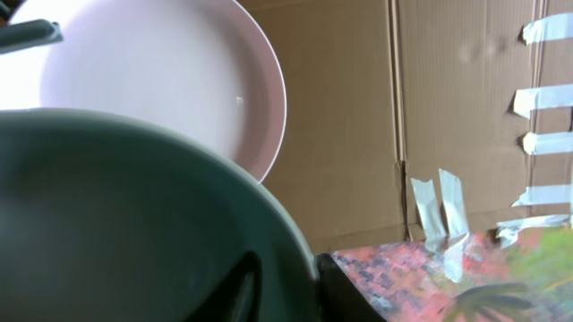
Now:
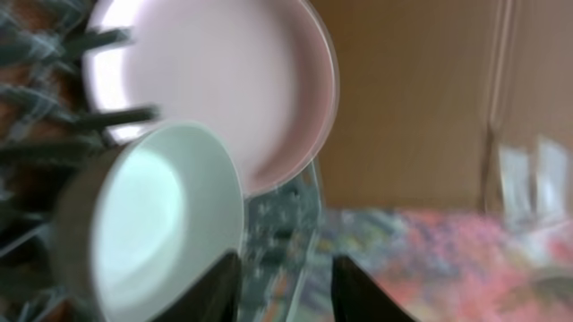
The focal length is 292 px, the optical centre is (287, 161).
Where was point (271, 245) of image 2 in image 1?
hidden
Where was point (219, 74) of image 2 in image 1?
[163, 84]
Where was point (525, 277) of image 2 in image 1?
[448, 296]
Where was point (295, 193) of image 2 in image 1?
hidden
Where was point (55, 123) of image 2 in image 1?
out of view
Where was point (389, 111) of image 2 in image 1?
[314, 151]
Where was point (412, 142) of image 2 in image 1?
[337, 179]
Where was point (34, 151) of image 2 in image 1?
out of view
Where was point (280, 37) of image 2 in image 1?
[229, 47]
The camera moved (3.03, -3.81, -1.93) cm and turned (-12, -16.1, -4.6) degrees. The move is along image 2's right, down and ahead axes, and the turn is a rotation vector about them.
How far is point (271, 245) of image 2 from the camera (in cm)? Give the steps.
Same point in image 1: hidden, so can't triangulate
Depth by eye ≈ 48.7 cm
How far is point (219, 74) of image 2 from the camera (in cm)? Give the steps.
Same point in image 1: (163, 84)
Lens distortion: small
With the camera's turn undone = (163, 84) rotated by (12, 16.1, 4.6) degrees = (255, 15)
Disparity in y = 15 − 74 = -59 px
Pixels from centre = 15 − 161 = -146 px
Depth = (focal length × move down − pixels from centre × move ahead) / disparity = (292 × (-3.81) − (-146) × (-1.93)) / (-59) = (-1112.52 − 281.78) / (-59) = -1394.3 / (-59) = 23.6 cm
